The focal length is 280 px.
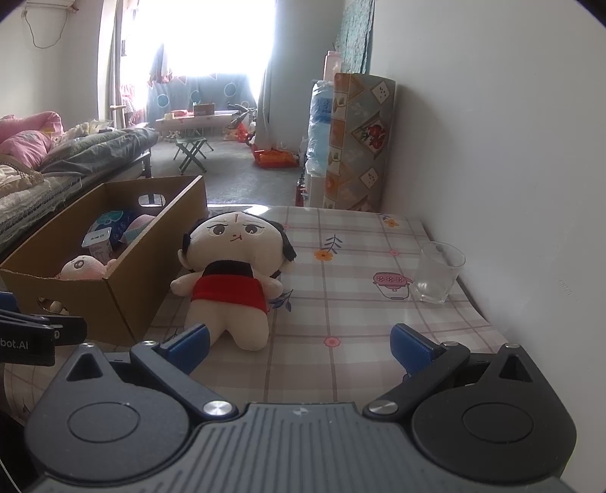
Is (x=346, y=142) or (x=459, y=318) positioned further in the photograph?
(x=346, y=142)

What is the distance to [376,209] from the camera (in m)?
0.960

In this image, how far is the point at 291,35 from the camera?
77.74 inches

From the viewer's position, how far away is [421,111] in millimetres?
629

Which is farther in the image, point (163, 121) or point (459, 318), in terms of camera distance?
point (163, 121)

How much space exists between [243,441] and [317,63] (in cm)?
272.1

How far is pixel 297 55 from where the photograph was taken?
6.808 feet

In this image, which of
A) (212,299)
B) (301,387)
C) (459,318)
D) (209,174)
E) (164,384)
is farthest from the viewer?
(209,174)

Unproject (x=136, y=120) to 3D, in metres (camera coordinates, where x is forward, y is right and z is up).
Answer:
(3.069, -2.279, 1.899)

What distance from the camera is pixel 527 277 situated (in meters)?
0.298

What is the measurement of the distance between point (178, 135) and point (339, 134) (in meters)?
2.090

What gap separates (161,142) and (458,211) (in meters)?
3.714

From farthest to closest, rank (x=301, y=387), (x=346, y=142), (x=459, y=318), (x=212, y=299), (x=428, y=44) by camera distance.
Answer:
(x=346, y=142)
(x=428, y=44)
(x=459, y=318)
(x=212, y=299)
(x=301, y=387)

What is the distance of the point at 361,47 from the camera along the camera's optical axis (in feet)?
3.765

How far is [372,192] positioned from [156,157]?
2.644 meters

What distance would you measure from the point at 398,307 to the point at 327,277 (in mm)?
124

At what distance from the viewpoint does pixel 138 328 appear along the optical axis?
31.0 cm

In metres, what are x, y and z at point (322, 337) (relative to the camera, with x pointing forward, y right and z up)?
(0.340, 0.025, -0.097)

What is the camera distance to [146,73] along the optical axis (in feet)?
8.892

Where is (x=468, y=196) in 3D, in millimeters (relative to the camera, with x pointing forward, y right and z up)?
(456, 311, 116)

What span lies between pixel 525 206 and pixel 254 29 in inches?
153.30

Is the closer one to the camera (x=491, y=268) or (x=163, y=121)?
(x=491, y=268)

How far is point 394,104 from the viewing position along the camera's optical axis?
0.824 m
